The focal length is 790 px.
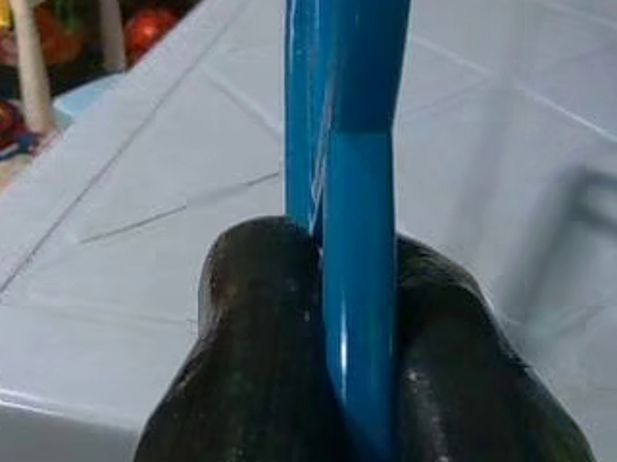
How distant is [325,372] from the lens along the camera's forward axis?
0.220 ft

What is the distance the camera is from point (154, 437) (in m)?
0.063

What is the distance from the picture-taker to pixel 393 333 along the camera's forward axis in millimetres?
68

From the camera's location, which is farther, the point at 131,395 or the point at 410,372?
the point at 131,395

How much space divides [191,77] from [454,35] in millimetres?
146

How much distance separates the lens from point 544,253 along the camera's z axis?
23.5 cm

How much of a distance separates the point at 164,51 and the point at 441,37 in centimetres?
14.1

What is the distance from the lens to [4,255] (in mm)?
218

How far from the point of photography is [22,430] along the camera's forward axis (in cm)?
17.7

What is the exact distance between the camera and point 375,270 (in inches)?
2.74

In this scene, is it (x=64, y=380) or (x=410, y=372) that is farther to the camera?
(x=64, y=380)

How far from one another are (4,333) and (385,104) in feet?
0.481

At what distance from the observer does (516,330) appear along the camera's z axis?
203 mm

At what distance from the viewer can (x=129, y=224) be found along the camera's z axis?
238 millimetres

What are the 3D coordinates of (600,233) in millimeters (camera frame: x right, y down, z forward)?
(90, 1, 245)

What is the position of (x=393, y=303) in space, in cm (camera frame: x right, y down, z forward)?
(0.7, 0.6, 6.9)

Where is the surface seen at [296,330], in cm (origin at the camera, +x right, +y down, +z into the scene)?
(-0.1, 0.9, 6.9)

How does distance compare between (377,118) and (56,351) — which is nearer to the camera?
(377,118)

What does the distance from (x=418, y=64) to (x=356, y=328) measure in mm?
316

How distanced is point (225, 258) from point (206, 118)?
0.768ft

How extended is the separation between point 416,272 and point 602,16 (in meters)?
0.416
